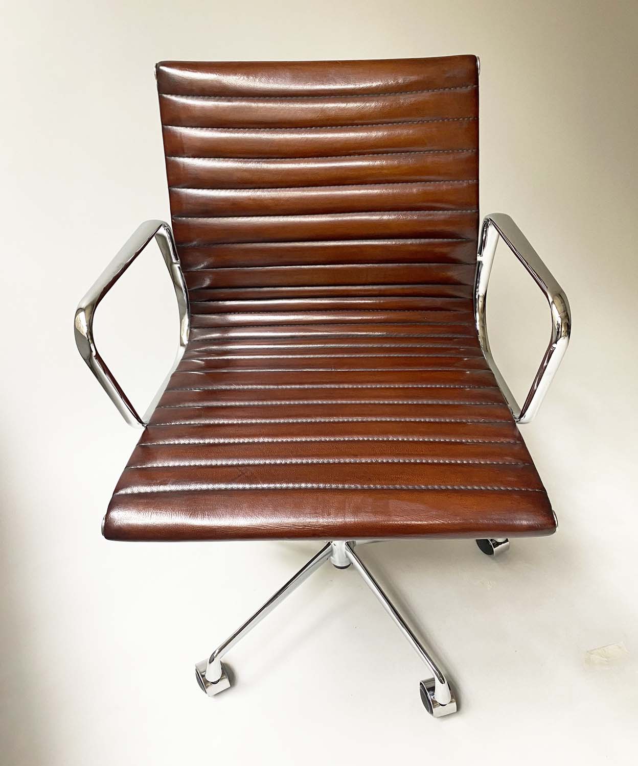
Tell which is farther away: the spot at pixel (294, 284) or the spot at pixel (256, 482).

The spot at pixel (294, 284).

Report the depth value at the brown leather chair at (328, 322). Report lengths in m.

Around 1.77 meters.

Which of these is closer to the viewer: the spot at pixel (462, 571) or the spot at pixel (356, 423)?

The spot at pixel (356, 423), I think.

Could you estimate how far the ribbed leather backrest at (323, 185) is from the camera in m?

I'd say 1.70 meters.

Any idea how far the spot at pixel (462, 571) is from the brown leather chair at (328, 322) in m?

It's about 0.45 meters.

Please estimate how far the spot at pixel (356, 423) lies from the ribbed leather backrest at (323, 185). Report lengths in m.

0.38 meters or so.

